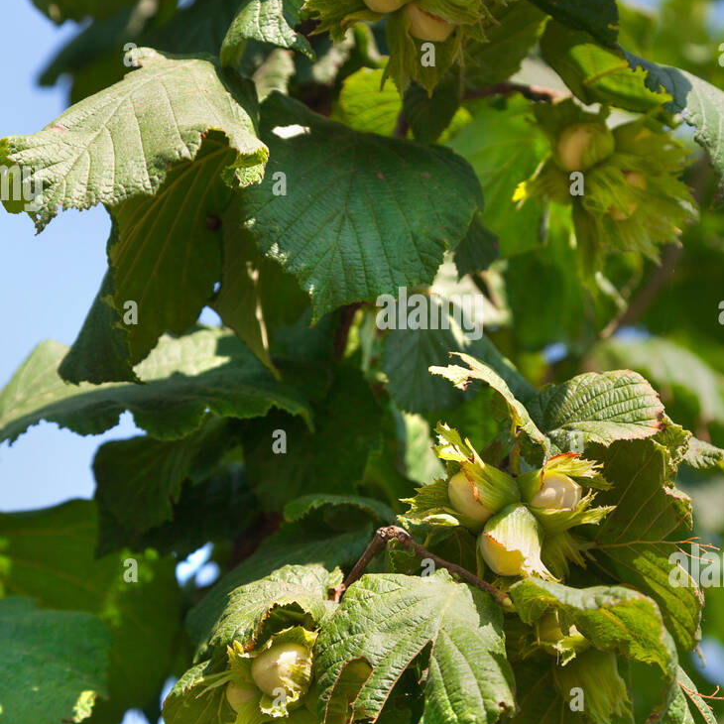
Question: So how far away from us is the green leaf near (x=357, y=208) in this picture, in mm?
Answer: about 483 mm

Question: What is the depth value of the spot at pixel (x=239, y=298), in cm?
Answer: about 52.9 cm

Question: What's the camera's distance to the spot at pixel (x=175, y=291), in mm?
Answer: about 527 mm

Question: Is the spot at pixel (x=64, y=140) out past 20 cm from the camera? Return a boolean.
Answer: true

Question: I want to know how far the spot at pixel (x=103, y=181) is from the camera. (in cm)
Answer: about 45.1 cm

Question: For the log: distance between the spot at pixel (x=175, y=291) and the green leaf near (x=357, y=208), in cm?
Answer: about 7.1 cm

